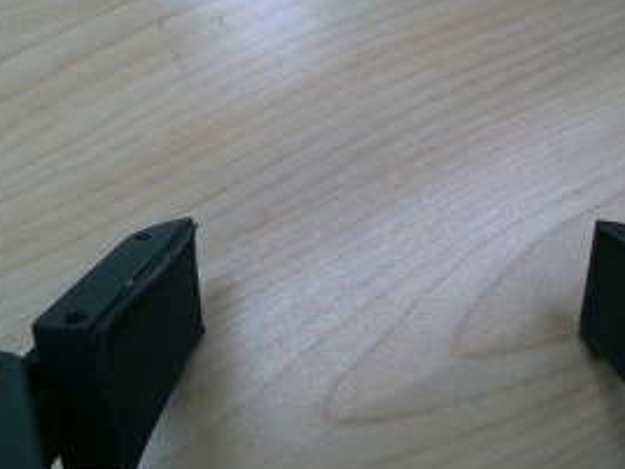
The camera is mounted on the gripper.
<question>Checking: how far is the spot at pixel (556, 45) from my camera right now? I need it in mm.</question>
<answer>Around 135 millimetres.</answer>
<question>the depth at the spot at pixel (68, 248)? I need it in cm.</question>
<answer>Around 11.4 centimetres.</answer>
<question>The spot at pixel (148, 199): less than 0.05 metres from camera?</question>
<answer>No.</answer>
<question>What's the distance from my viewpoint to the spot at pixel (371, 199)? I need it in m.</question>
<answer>Around 0.116 metres.</answer>
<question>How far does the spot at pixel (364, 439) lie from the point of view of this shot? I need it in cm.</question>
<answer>Around 9.3 centimetres.</answer>
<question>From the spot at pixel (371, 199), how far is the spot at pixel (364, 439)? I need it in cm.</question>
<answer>Around 5.1 centimetres.</answer>
